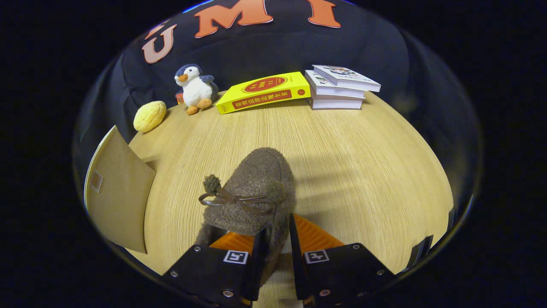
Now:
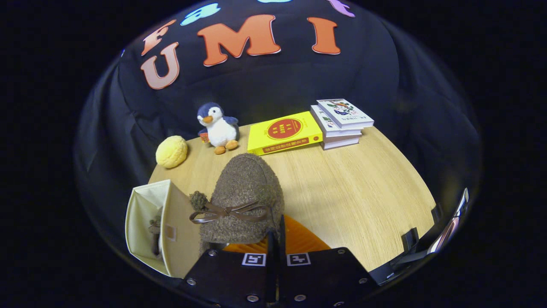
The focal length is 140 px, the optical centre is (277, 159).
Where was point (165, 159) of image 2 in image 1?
[140, 121]
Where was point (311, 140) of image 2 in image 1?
[294, 94]
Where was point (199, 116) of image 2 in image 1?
[176, 76]
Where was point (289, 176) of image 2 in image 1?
[258, 135]
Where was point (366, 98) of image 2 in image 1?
[372, 72]
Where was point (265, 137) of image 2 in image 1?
[239, 93]
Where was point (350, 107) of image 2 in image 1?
[352, 72]
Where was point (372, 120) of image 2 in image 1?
[378, 84]
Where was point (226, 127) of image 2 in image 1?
[201, 85]
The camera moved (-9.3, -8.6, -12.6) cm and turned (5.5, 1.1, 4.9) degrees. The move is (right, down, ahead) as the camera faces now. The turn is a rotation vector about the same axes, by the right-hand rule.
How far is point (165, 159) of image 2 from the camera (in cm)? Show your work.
Same point in image 1: (140, 121)
Lens distortion: too large to triangulate
Estimated depth ≈ 46.7 cm
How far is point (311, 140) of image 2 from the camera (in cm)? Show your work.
Same point in image 1: (294, 94)
Lens distortion: too large to triangulate
Estimated depth ≈ 46.8 cm
